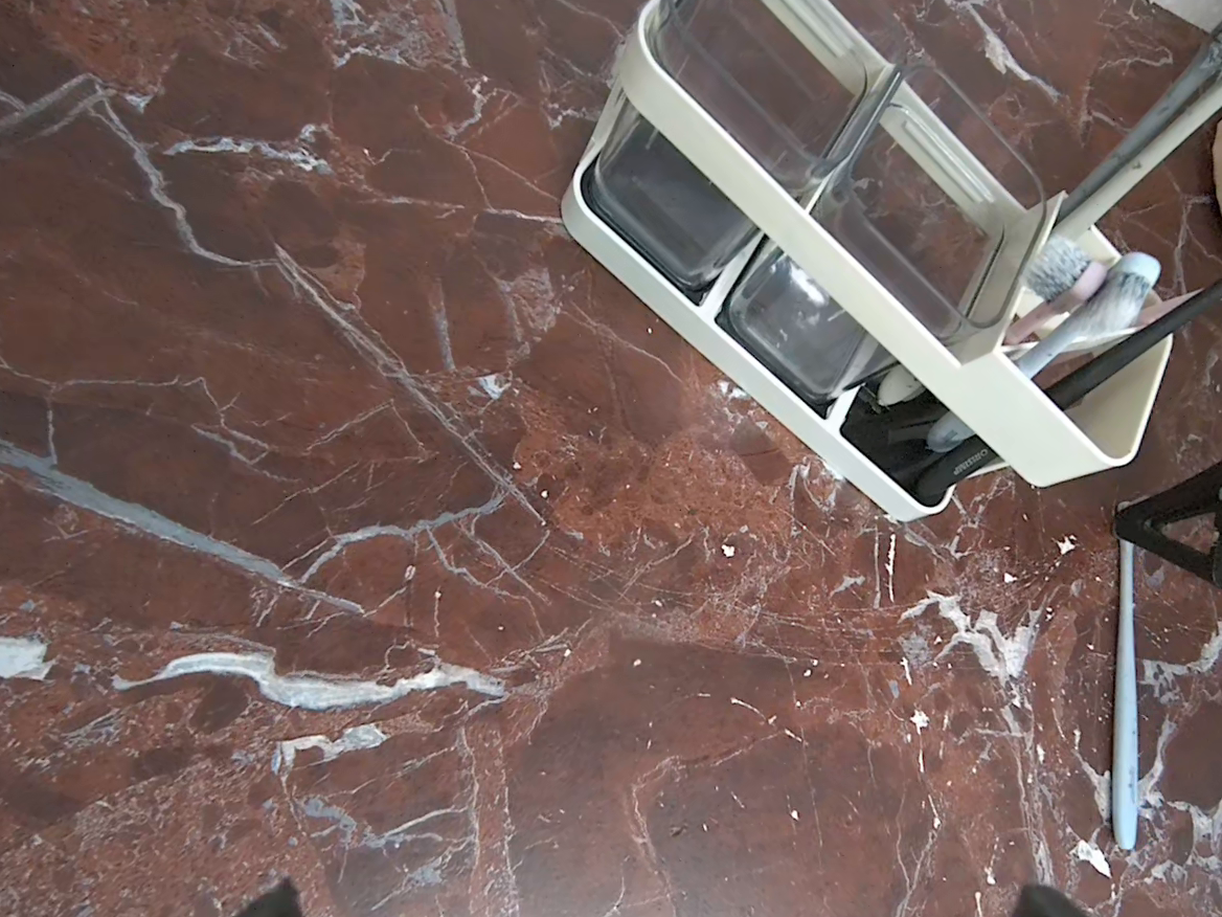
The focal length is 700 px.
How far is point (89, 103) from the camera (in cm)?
25.0
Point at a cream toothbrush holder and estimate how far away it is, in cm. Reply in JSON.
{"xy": [1060, 445], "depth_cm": 26.1}
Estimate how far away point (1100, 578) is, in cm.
41.1
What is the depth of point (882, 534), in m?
0.356
